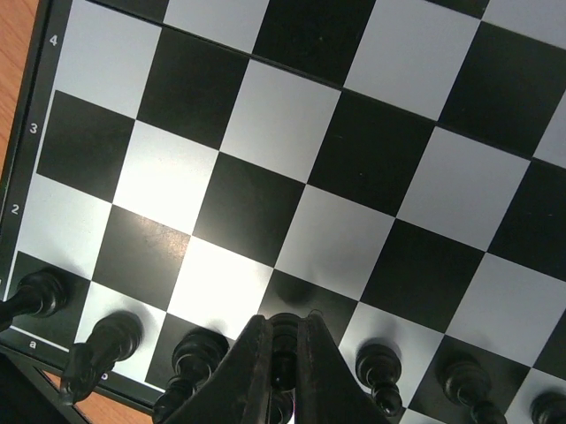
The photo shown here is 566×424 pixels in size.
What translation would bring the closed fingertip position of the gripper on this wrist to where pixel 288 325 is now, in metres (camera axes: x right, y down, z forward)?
(0.000, -0.002, 0.001)

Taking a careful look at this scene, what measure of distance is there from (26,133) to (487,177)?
0.525 ft

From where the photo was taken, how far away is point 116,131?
4.75 inches

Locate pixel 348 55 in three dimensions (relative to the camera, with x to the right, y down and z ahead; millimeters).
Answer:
(20, -49, 108)

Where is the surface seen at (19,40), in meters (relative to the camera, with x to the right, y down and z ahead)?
(-0.105, -0.068, 0.136)

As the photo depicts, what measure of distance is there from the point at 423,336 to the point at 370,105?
81 mm

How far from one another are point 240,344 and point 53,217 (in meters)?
0.10

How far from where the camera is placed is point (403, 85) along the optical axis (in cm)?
10.8

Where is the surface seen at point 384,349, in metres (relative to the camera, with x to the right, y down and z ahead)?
(0.035, 0.048, 0.120)

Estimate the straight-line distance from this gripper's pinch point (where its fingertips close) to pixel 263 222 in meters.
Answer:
0.04

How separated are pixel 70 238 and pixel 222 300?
62mm

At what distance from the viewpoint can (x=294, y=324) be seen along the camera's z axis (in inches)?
3.84

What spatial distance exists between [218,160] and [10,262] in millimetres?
94

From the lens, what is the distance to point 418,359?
0.12m

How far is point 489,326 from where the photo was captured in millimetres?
117

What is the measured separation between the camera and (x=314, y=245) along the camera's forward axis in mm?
119

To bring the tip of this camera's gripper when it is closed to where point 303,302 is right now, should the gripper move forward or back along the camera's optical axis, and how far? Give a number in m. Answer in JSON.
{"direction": "forward", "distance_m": 0.027}

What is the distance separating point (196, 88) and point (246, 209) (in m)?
0.04

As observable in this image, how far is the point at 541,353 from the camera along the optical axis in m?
0.12

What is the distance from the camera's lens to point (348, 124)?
0.366 ft

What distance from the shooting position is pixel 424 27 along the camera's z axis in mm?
105

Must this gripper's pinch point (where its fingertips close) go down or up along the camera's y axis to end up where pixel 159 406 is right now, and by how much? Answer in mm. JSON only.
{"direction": "down", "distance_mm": 23}
